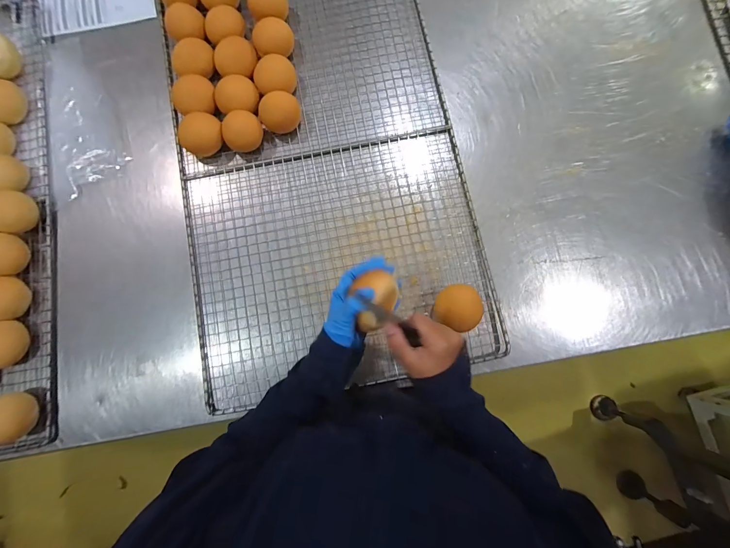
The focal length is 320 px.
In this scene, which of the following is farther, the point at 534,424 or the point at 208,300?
the point at 534,424

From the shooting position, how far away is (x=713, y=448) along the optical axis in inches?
46.70

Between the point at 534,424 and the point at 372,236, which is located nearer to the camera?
the point at 372,236

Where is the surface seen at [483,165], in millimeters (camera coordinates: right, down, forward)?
(232, -212, 617)

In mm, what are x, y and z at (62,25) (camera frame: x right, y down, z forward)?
(-630, -517, 657)

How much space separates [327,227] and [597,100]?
23.40 inches

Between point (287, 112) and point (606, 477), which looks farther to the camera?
point (606, 477)

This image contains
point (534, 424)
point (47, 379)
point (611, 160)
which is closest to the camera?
point (47, 379)

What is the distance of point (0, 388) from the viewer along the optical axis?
54.2cm

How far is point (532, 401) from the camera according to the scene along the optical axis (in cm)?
129.2

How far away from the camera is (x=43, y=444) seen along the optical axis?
53.0cm

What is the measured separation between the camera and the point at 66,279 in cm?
58.4

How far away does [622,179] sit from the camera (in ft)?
2.00

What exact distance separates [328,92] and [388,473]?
669mm

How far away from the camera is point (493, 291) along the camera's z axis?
572mm

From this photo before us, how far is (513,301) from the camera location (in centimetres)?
57.8

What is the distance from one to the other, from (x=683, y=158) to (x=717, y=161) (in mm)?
70

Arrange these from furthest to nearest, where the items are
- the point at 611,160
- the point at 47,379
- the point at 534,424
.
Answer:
1. the point at 534,424
2. the point at 611,160
3. the point at 47,379

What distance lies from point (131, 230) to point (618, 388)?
1823 millimetres

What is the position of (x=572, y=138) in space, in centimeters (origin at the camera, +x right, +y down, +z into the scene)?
(41.1, -26.8, 62.6)

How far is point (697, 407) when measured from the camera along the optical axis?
123.9 cm

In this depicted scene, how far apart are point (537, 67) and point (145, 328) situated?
36.34 inches

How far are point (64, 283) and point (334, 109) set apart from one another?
0.61 metres
